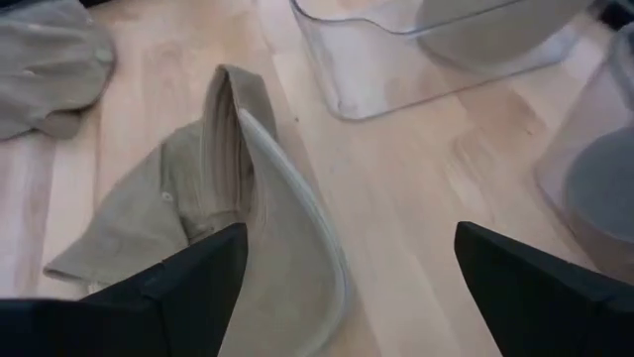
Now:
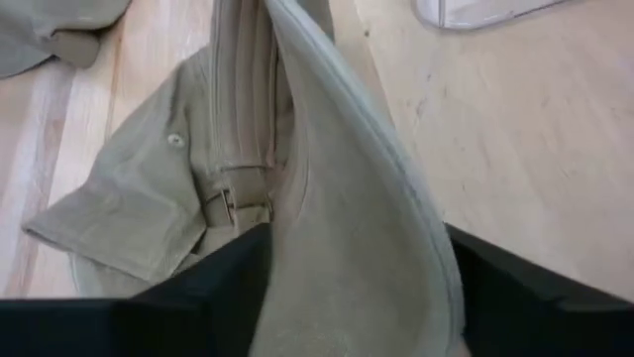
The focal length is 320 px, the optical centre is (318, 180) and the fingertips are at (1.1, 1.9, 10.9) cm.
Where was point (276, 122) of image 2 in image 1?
[241, 182]
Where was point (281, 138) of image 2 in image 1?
[245, 192]
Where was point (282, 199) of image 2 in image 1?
[249, 231]
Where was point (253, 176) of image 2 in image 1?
[228, 217]
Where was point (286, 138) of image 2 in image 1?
[248, 193]
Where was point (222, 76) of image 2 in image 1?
[207, 158]
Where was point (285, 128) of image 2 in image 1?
[247, 186]
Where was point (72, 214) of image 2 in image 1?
[83, 257]
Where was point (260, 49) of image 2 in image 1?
[229, 137]
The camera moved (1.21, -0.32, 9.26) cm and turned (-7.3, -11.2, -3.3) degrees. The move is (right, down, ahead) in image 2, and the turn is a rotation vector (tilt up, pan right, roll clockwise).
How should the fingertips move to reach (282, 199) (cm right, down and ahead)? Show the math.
In image 1: (249, 231)
Lens distortion: small
Corrected for the turn = (249, 231) rotated by (7.3, 11.2, 3.3) degrees = (311, 187)
Shift in x = 311 - 282 = 29 px
Pixels from centre = 311 - 318 = -7 px
Depth = (focal length * move right - pixels from centre * move ahead) / shift = (320 * 1.21 - (-7) * 9.26) / 29 = (387.2 - (-64.82)) / 29 = 452.02 / 29 = 15.6 cm
Right of the camera = (x - centre x) * depth / focal length = (282 - 318) * 15.6 / 320 = -1.8 cm
Down from the camera = (y - centre y) * depth / focal length = (199 - 180) * 15.6 / 320 = 0.9 cm
Offset = (right, down, depth) - fingertips = (-1.8, 0.9, 15.6) - (1.1, 1.9, 10.9) = (-2.9, -1.0, 4.7) cm
Would the fingertips close on that exact spot? no
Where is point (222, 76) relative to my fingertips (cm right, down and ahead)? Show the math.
In image 1: (207, 158)
Lens distortion: small
Corrected for the turn = (207, 158) rotated by (7.3, 11.2, 3.3) degrees = (275, 114)
Shift in x = 275 - 222 = 53 px
Pixels from centre = 275 - 318 = -43 px
Depth = (focal length * move right - pixels from centre * move ahead) / shift = (320 * 1.21 - (-43) * 9.26) / 53 = (387.2 - (-398.18)) / 53 = 785.38 / 53 = 14.8 cm
Right of the camera = (x - centre x) * depth / focal length = (222 - 318) * 14.8 / 320 = -4.4 cm
Down from the camera = (y - centre y) * depth / focal length = (76 - 180) * 14.8 / 320 = -4.8 cm
Offset = (right, down, depth) - fingertips = (-4.4, -4.8, 14.8) - (1.1, 1.9, 10.9) = (-5.5, -6.7, 3.9) cm
Would the fingertips close on that exact spot? no
